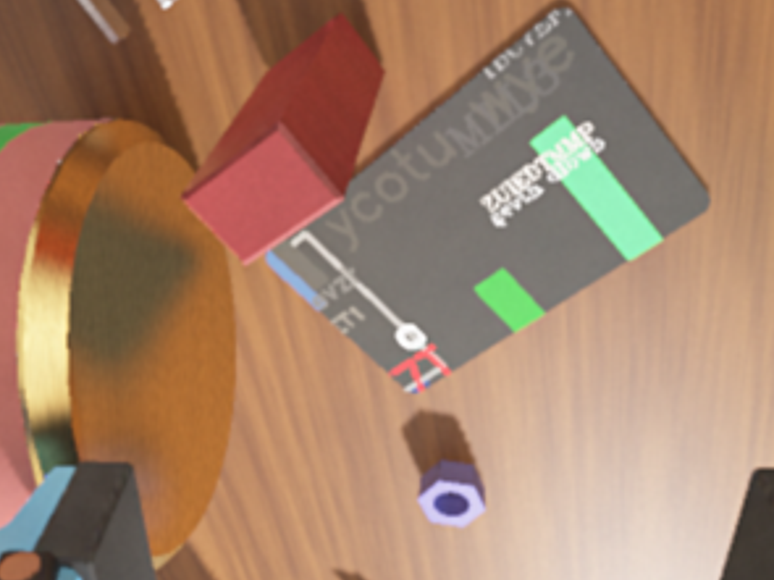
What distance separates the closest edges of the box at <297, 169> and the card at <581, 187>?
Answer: about 1.3 cm
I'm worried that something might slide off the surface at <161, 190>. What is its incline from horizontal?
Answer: about 90 deg
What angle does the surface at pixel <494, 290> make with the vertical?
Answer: about 90 deg
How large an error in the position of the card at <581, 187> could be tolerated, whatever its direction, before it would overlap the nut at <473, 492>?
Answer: about 2.5 cm
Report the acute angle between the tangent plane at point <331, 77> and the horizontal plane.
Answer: about 90 deg
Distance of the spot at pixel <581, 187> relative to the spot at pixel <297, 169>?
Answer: about 8.0 cm
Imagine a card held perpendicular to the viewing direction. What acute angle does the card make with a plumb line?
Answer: about 57 deg
